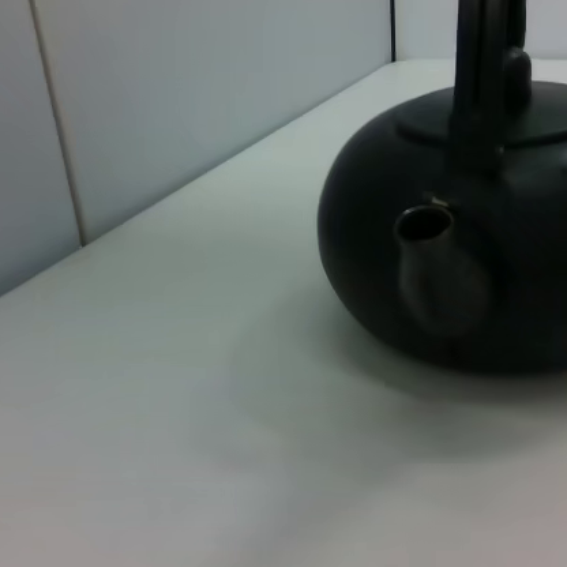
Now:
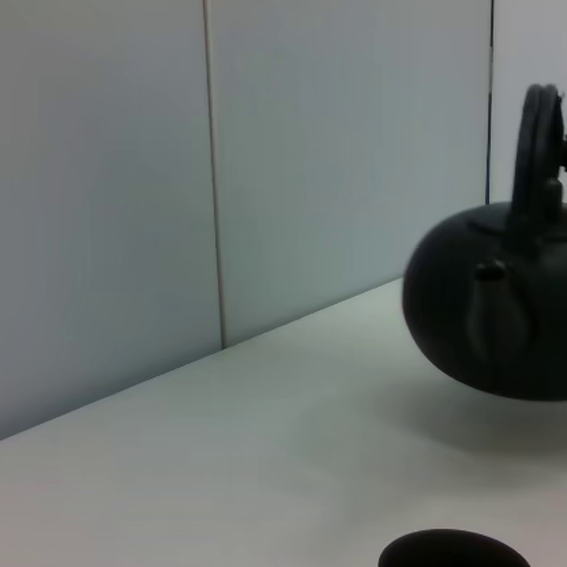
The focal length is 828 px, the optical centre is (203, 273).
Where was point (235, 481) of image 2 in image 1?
[98, 476]
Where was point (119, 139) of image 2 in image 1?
out of view
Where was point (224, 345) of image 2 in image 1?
[83, 240]
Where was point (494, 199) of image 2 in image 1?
[399, 4]
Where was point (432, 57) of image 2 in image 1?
out of view
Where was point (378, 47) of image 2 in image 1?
out of view
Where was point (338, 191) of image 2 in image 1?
[212, 15]
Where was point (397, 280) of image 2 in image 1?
[294, 120]
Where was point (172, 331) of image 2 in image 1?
[7, 237]
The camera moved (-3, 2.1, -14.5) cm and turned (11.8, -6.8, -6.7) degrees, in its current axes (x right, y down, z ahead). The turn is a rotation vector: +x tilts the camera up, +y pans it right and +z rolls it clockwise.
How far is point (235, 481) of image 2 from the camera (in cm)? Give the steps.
Match in image 1: (98, 476)
Lens distortion: small
Corrected for the turn = (98, 476) rotated by (-11.8, 6.8, 6.7) degrees = (158, 657)
Shift in y = 657 - 481 = 176 px
Pixels from centre = 657 - 273 = 384 px
Depth = (focal length * move down - pixels from centre * move ahead) / shift = (828 * 2.1 - 384 * (-14.5)) / 176 = (1738.8 - (-5568)) / 176 = 7306.8 / 176 = 41.5 cm
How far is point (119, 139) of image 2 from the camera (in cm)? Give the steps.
Match in image 1: out of view, so can't triangulate
Estimated depth ≈ 51.9 cm
